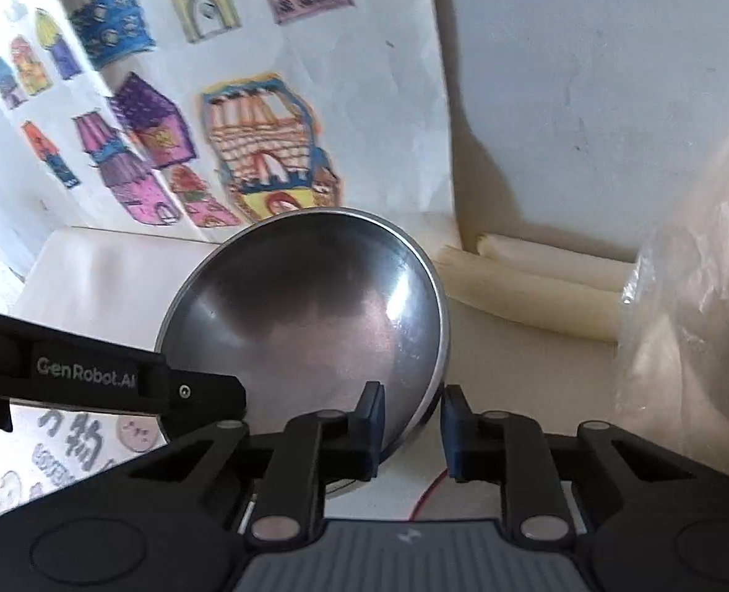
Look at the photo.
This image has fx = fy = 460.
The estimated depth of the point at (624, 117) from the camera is 14 centimetres.
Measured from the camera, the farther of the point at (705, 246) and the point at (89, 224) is the point at (89, 224).
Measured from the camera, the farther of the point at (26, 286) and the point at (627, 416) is the point at (26, 286).
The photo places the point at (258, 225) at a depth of 18 centimetres.
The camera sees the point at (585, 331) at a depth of 18 centimetres.
